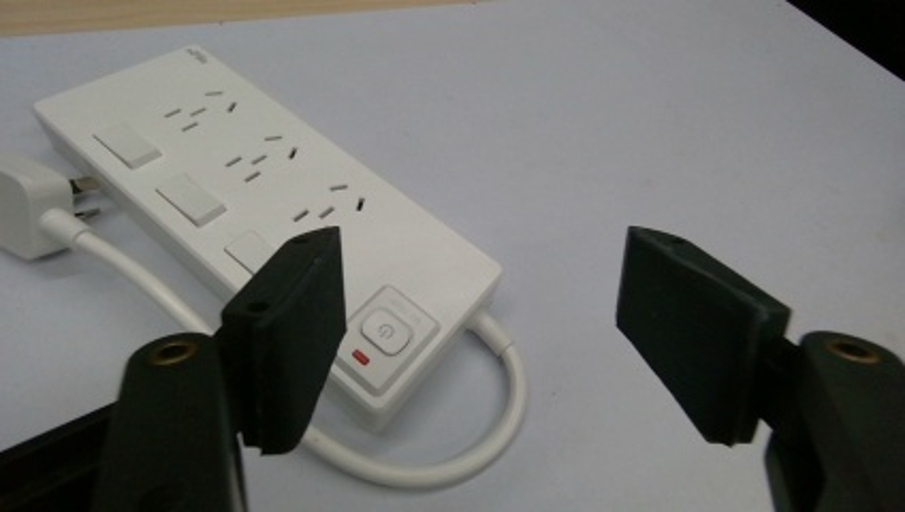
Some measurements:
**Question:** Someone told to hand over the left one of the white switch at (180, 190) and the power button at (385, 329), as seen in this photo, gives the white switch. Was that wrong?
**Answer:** no

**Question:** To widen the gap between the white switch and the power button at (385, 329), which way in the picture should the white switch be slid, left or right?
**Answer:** left

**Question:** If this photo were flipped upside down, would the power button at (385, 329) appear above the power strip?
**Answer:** yes

